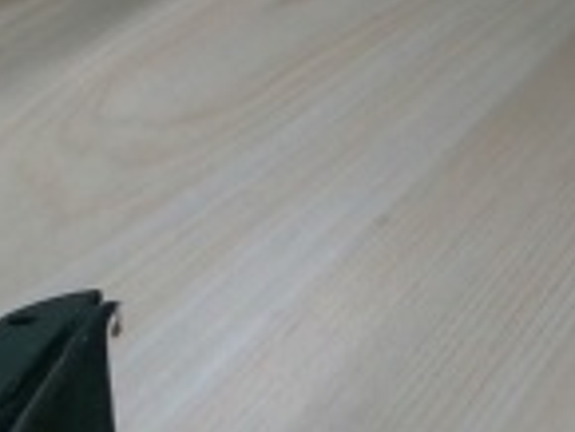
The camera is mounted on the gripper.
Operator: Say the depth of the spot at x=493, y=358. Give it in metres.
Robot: 0.185 metres.
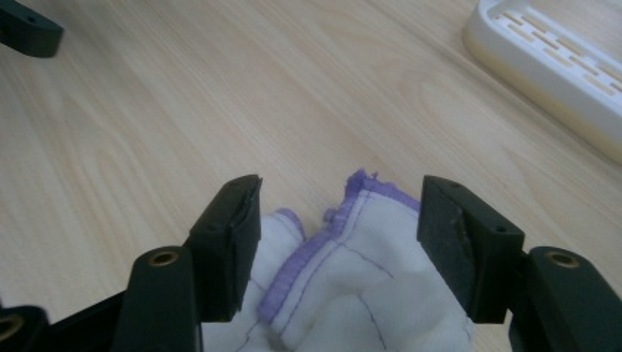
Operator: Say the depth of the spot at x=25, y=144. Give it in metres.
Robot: 0.181 metres.
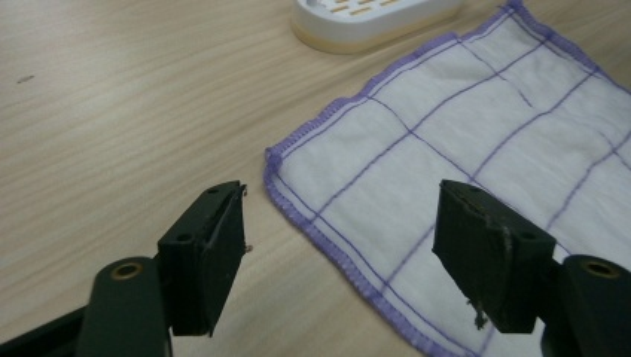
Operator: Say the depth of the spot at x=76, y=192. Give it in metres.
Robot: 0.151 metres.
